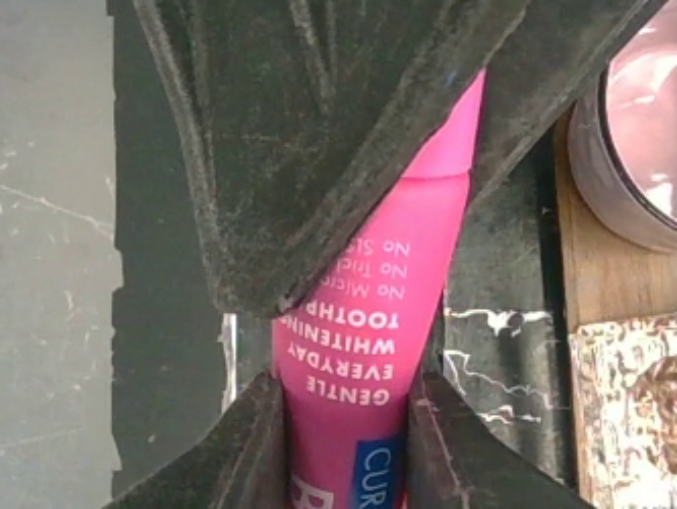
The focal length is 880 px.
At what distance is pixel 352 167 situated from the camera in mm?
105

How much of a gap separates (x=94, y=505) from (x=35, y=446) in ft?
0.12

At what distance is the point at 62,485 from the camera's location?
1.304 feet

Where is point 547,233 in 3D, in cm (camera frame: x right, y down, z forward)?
(8.9, -0.9, 37.4)

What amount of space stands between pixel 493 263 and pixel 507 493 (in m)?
0.29

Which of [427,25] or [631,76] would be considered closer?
[427,25]

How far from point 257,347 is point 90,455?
0.298ft

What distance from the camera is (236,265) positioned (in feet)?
0.40

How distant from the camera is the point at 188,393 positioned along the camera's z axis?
391mm

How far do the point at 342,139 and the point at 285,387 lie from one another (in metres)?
0.04

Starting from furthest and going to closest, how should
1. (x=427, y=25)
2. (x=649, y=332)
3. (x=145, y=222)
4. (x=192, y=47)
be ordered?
1. (x=145, y=222)
2. (x=649, y=332)
3. (x=192, y=47)
4. (x=427, y=25)

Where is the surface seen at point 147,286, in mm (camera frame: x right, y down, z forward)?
(-85, 14, 396)

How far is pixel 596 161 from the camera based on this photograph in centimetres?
27.8

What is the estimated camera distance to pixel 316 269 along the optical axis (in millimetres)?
117

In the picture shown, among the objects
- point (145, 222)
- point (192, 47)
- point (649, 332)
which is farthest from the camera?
point (145, 222)

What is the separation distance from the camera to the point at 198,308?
392 mm

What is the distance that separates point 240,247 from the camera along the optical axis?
0.12 metres

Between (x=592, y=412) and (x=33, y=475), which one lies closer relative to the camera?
(x=592, y=412)

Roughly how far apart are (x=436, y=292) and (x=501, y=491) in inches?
1.73

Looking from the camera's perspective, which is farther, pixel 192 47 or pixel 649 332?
pixel 649 332

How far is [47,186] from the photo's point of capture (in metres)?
0.41

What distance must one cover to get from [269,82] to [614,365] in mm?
190

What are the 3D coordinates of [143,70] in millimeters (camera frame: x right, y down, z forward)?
(-88, -83, 401)
